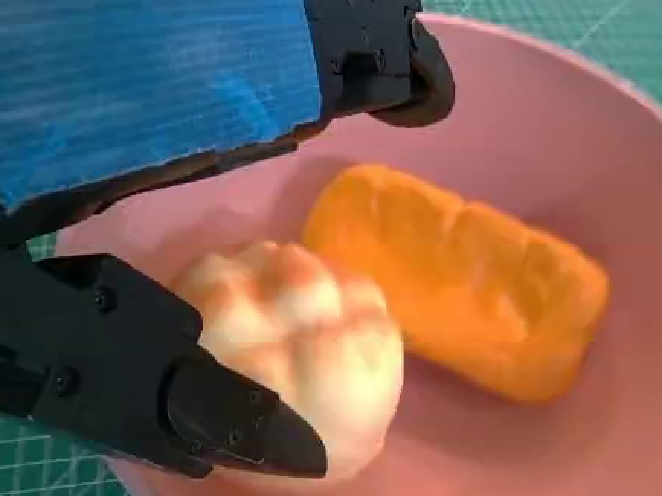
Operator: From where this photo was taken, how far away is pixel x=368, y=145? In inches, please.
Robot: approx. 9.6 in
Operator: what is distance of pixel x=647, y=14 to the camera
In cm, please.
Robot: approx. 41.9 cm
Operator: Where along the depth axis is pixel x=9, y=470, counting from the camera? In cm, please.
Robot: approx. 20.8 cm
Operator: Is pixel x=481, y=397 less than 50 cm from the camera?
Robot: yes
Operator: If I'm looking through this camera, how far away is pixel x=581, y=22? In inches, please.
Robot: approx. 16.0 in
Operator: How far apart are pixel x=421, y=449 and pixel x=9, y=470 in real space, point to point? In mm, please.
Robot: approx. 149 mm
